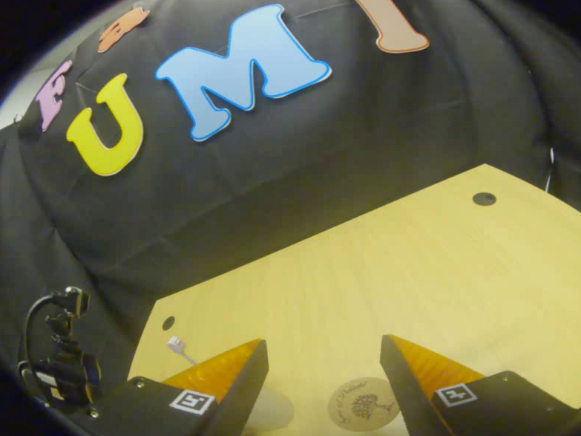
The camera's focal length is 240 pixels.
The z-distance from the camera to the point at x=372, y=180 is 21 in.
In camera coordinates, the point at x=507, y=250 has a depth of 10 in.
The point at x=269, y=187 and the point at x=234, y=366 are 19 in apart.
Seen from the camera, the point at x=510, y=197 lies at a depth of 14 in.
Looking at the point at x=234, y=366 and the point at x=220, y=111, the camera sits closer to the point at x=234, y=366.
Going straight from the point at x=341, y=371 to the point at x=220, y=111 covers 23 in.
